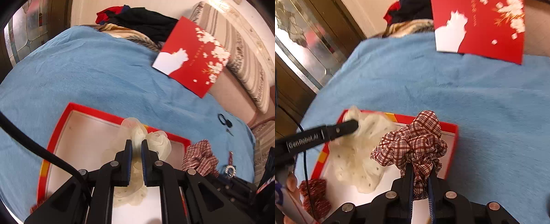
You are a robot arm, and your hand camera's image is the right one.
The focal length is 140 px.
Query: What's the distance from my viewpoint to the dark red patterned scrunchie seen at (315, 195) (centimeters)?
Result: It's 19.2 cm away.
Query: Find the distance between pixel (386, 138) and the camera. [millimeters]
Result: Estimated at 140 mm.
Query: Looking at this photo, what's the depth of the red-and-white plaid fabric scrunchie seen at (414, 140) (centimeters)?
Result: Roughly 12.8 cm from the viewpoint.
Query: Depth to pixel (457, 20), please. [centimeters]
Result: Estimated at 28.5 cm.
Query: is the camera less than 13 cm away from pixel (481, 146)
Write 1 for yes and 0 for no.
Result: 0
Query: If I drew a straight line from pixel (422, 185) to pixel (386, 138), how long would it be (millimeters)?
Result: They're about 59 mm apart.
